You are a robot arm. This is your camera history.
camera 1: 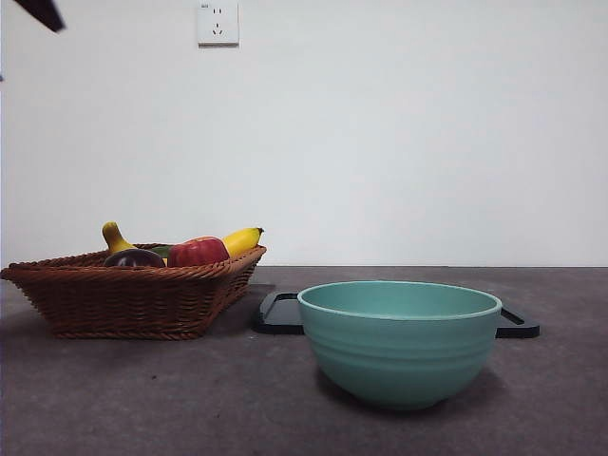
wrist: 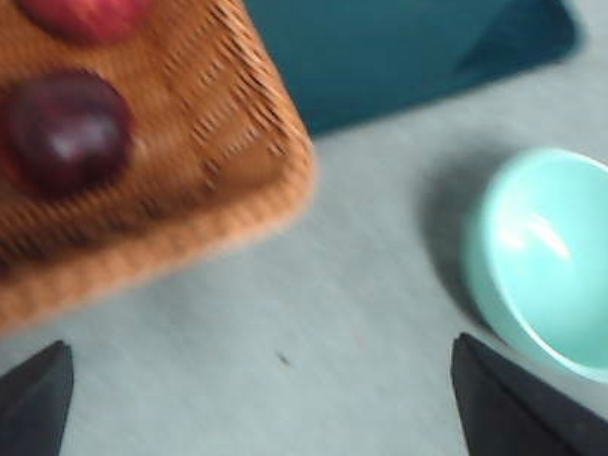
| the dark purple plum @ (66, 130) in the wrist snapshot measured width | 5 centimeters |
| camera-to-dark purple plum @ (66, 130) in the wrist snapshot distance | 28 centimeters |
